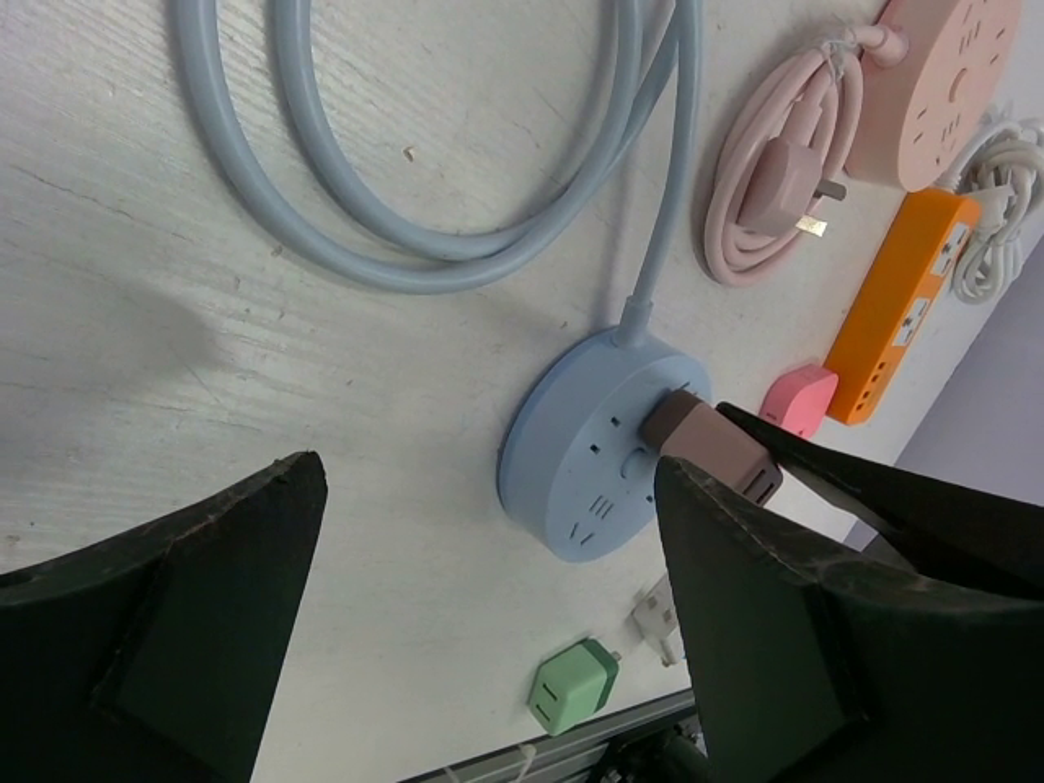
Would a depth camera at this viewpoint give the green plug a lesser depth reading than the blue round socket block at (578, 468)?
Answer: No.
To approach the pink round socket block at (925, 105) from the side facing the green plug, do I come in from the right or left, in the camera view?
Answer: Left.
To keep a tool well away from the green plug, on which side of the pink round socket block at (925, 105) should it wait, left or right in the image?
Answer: Right.
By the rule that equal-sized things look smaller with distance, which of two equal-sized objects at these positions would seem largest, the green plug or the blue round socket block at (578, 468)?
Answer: The blue round socket block.
